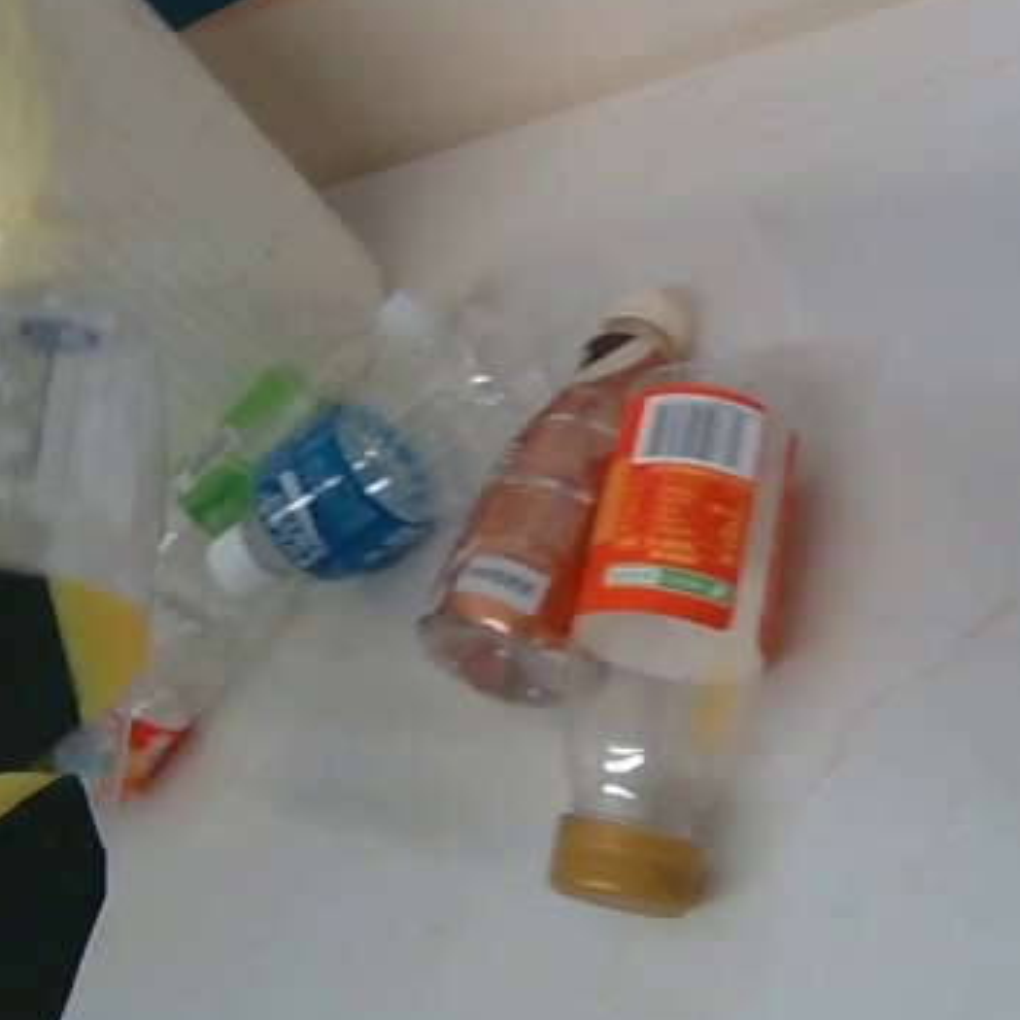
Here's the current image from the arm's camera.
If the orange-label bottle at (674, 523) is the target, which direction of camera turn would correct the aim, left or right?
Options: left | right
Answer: right
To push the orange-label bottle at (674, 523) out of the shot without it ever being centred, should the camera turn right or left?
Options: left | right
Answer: left
